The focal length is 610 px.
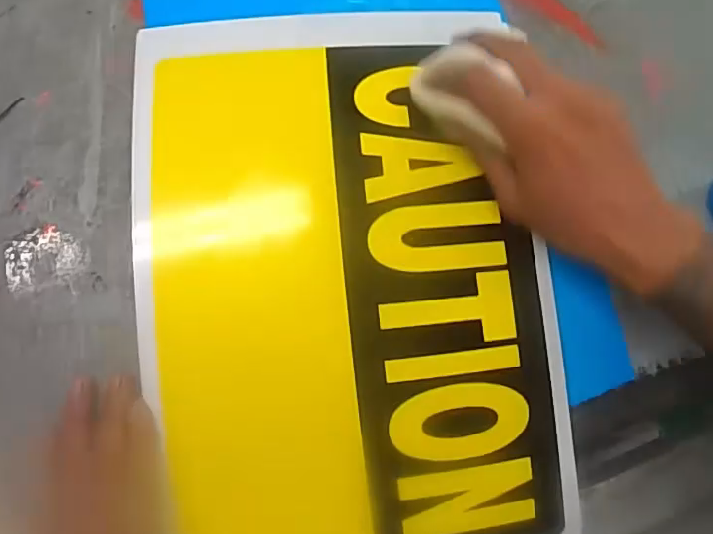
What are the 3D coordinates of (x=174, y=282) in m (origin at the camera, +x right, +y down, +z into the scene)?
(-0.105, 0.010, 0.339)

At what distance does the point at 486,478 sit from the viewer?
334mm

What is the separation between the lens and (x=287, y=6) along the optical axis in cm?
38.4

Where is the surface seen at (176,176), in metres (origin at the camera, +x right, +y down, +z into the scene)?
(-0.109, -0.053, 0.351)

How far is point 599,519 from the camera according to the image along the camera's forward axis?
1.109 feet

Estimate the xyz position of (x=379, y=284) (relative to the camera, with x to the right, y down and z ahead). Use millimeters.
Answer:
(13, 10, 352)

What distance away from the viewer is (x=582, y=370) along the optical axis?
1.170 feet

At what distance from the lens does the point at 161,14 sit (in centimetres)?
37.5

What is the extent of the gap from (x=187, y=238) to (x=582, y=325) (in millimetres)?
247

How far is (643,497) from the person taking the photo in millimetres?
341

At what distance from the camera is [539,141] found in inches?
12.07

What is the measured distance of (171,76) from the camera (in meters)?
0.36

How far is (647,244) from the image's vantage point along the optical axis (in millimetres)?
299

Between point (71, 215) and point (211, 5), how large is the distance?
168 millimetres
